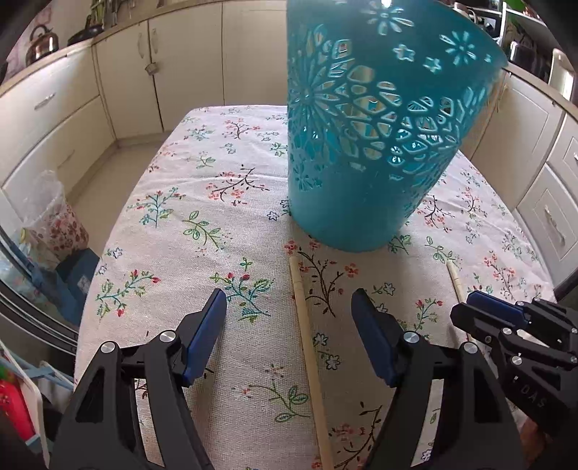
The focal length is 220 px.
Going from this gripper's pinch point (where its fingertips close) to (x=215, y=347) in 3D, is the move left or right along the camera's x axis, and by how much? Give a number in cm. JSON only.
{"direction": "left", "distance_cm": 4.0}

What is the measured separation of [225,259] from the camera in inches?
5.68

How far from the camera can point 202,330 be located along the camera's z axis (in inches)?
3.14

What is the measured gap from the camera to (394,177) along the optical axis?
98 mm

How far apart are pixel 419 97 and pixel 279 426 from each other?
160 mm

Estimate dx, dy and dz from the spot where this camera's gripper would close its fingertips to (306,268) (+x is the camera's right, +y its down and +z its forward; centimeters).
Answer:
(1.3, -1.3, 1.5)

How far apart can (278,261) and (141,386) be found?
4.76 inches

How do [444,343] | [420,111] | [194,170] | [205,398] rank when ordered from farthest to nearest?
[194,170] → [444,343] → [205,398] → [420,111]

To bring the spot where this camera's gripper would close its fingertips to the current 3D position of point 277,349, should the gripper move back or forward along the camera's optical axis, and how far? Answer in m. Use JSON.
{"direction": "back", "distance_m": 0.020}

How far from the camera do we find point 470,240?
17.4 centimetres

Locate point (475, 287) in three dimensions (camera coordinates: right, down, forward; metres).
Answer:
(0.165, 0.046, 0.139)

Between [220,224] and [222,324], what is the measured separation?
0.259 feet

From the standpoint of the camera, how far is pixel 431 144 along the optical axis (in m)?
0.08

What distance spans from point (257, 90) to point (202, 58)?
31.4cm

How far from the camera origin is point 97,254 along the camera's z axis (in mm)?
591

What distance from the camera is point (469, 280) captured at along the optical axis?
0.471ft

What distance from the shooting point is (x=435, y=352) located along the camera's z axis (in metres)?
0.06

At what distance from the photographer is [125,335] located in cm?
9.9

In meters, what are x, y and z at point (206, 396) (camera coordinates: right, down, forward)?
(-0.043, 0.084, 0.088)

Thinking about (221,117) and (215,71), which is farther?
(215,71)

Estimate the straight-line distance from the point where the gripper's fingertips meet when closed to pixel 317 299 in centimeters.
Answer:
1.9

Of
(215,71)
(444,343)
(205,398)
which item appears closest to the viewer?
(205,398)

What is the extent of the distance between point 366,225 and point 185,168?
17.8cm

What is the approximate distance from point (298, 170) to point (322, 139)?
0.04 meters

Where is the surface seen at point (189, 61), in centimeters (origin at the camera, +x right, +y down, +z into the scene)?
(-44.6, -78.5, 70.3)

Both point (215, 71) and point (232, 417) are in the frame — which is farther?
point (215, 71)
